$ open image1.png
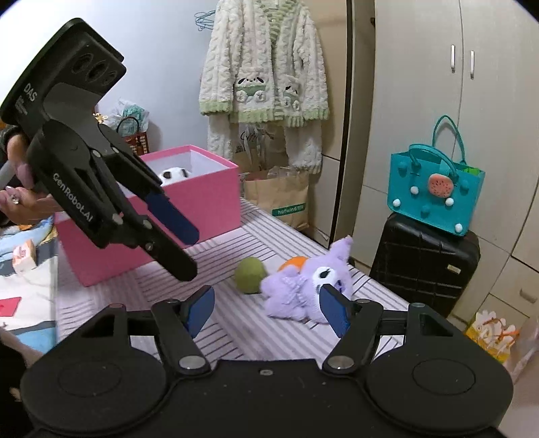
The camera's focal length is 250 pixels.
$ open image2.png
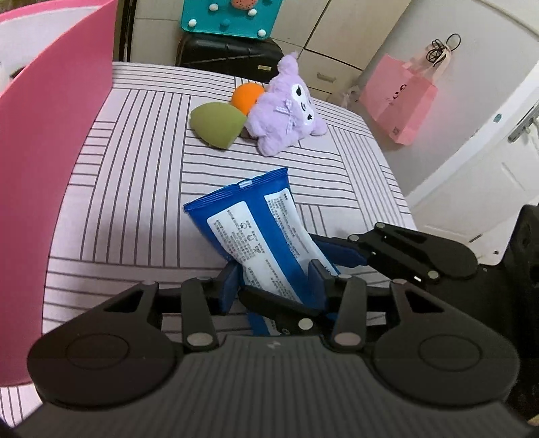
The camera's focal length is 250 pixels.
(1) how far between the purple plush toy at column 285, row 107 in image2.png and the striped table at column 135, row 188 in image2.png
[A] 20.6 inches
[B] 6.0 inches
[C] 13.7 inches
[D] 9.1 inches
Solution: [B]
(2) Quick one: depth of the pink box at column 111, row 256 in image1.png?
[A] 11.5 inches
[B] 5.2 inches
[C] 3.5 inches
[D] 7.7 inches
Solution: [A]
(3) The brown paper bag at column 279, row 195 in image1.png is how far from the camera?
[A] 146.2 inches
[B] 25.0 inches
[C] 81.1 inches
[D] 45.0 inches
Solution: [D]
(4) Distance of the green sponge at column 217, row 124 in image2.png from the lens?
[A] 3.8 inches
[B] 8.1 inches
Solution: [B]
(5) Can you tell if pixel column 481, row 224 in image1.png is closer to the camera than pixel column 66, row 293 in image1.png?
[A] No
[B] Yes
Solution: [A]
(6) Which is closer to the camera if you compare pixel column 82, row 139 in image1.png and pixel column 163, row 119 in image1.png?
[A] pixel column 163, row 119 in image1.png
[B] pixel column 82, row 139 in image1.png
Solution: [B]
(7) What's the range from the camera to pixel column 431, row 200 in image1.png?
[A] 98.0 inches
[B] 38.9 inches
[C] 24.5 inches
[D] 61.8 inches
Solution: [C]
